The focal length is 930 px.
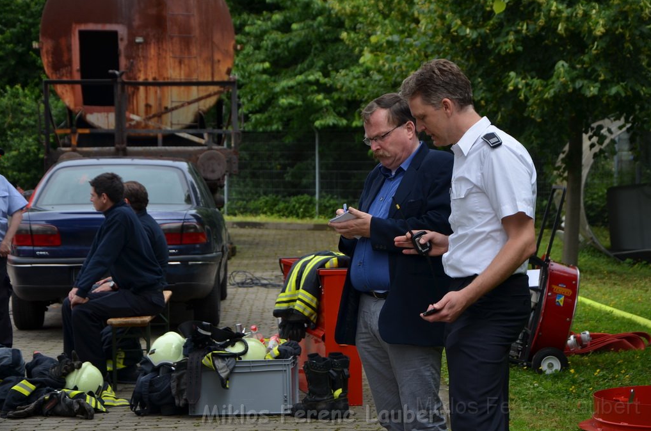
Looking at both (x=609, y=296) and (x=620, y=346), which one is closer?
(x=620, y=346)

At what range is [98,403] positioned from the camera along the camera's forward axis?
6.72m

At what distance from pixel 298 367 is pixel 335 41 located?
70.1ft

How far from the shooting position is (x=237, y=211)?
90.8 feet

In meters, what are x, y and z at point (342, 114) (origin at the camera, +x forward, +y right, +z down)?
(26.95, 0.48, -2.91)

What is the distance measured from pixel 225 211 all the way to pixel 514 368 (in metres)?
21.0

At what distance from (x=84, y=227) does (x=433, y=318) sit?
6135 mm

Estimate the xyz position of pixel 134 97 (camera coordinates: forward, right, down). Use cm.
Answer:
(1435, -294, -182)

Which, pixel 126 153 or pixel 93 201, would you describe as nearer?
pixel 93 201

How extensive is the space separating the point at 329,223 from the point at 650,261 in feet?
41.2

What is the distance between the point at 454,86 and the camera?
3.60 m

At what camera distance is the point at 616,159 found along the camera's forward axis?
1801cm

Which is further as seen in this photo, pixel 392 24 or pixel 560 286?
pixel 392 24

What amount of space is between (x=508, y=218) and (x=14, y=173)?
2569 cm

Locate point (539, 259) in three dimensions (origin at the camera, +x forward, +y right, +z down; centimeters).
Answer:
(729, 168, 35)

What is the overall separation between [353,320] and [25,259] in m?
5.43

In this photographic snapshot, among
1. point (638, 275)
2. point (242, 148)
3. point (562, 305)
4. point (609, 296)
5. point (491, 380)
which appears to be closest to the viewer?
point (491, 380)

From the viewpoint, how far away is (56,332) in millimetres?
10024

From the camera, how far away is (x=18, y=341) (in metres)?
9.46

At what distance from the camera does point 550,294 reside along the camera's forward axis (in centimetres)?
725

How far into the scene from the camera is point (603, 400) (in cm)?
536

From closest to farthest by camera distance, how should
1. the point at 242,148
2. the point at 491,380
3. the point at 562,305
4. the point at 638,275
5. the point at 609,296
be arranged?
the point at 491,380 → the point at 562,305 → the point at 609,296 → the point at 638,275 → the point at 242,148

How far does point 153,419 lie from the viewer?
652 centimetres
